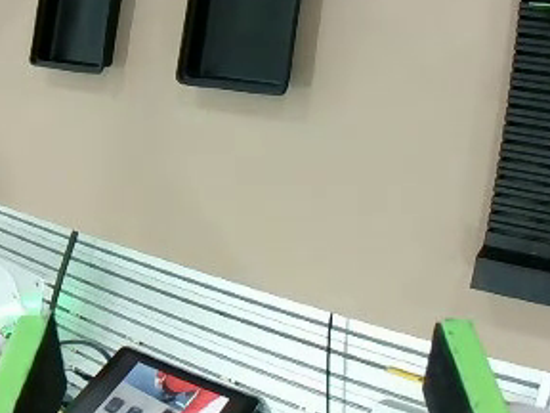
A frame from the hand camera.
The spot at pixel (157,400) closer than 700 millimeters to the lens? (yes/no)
no
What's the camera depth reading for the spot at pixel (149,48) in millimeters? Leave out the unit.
792
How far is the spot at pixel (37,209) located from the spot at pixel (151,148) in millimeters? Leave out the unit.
215
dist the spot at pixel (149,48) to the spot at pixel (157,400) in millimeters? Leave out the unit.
471
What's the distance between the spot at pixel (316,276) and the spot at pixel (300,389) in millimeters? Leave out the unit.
234
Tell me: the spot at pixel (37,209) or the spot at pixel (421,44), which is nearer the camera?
spot at pixel (421,44)
